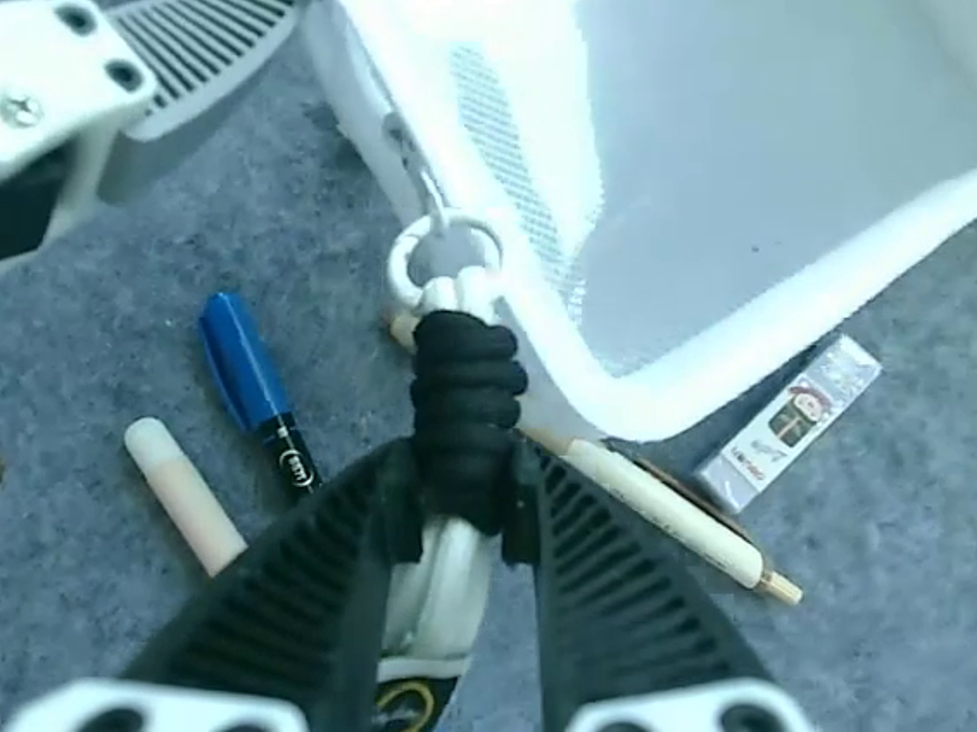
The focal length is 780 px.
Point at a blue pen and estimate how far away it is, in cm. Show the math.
Location: (252, 391)
Edge pixels: (228, 408), (282, 385)
Apparent span = √((282 − 228)² + (408 − 385)²) = 59 px
Real span ≈ 1.6 cm
Distance = focal length × real span ÷ apparent span = 780 × 1.6 ÷ 59 = 21.2 cm
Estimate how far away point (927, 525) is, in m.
0.23
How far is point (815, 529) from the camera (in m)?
0.23
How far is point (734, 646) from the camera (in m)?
0.08
